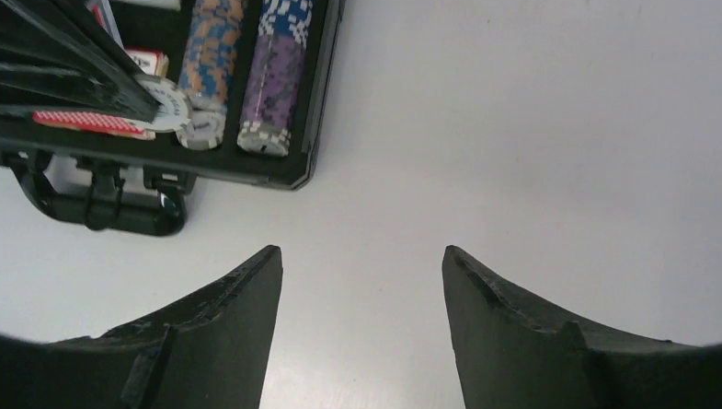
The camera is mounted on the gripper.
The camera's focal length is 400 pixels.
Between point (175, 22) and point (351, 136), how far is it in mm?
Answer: Approx. 167 millimetres.
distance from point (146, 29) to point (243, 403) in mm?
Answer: Approx. 316 millimetres.
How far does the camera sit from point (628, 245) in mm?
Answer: Approx. 338 millimetres.
